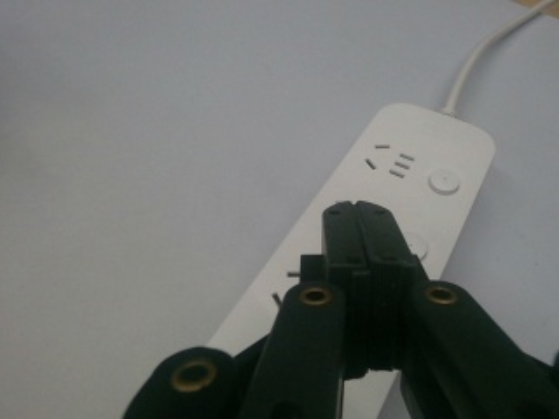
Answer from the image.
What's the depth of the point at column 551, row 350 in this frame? 159 millimeters.
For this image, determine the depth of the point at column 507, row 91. 256 millimeters.
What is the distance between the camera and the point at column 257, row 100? 274 millimeters.
